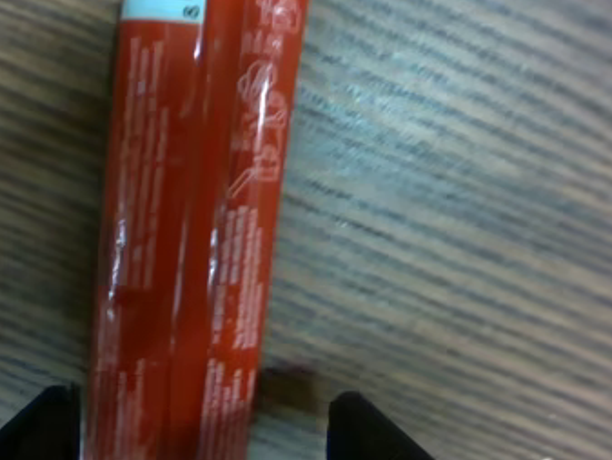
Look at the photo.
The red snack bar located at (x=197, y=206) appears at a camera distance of 3.6in.
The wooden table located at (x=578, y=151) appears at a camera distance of 4.5in.
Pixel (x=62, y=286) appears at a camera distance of 4.0in.
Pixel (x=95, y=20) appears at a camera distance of 3.8in.
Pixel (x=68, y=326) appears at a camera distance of 4.0in.
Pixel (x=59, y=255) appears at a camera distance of 4.0in.
